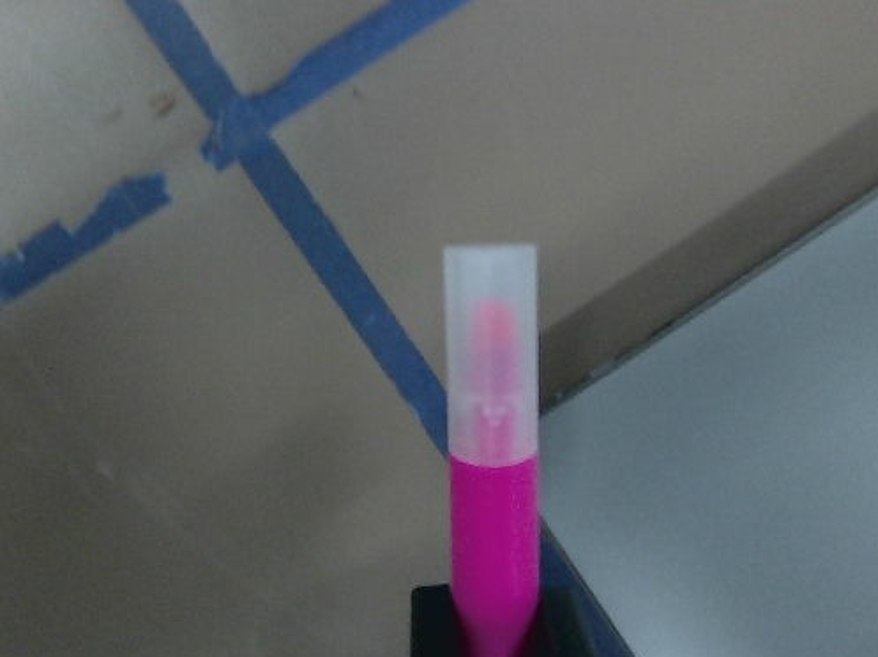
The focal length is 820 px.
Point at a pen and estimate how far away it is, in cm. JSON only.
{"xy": [488, 278], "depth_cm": 14.2}
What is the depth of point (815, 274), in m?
0.21
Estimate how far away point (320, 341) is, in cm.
20.3
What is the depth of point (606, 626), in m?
0.22
